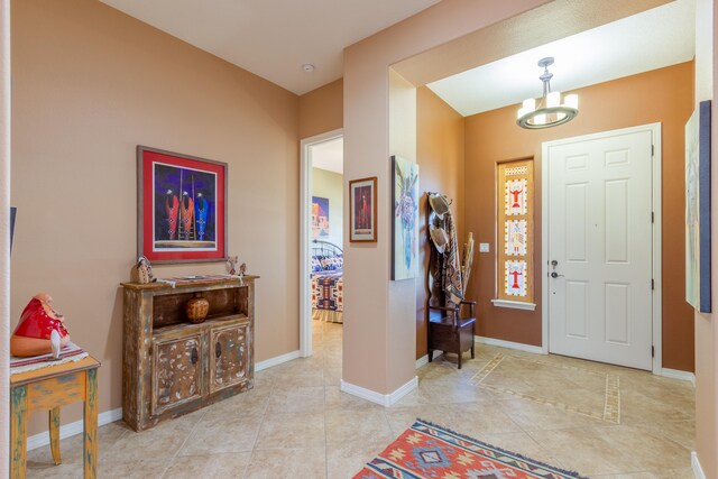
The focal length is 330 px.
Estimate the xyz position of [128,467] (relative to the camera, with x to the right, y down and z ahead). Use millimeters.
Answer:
(-1289, 1273, 1839)

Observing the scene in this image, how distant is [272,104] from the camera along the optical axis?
347 cm

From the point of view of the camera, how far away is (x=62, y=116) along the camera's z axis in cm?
214

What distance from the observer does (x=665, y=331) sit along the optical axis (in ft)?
10.5

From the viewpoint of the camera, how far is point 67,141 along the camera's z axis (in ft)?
7.11

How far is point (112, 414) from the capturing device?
2.33 m

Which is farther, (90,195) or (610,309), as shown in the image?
(610,309)

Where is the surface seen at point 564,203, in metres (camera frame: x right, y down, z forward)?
(2.35, -0.41, 3.75)

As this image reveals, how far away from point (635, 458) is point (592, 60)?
323cm

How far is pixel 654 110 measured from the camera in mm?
3256

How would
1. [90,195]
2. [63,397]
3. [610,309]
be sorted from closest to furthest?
1. [63,397]
2. [90,195]
3. [610,309]

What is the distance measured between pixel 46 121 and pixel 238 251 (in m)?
1.60

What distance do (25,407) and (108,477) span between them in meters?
0.68

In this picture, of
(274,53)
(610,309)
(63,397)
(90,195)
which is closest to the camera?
(63,397)

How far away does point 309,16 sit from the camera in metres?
2.45

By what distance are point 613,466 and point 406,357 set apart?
144 centimetres

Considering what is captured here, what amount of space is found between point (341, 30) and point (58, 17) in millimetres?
1888

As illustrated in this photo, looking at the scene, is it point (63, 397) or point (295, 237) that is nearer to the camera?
point (63, 397)

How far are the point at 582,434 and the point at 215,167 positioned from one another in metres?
3.48

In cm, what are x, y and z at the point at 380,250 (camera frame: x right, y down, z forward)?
(18, 9, 265)

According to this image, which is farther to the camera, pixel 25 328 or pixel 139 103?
pixel 139 103

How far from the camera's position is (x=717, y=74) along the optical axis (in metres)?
1.38

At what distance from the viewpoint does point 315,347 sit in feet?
13.5
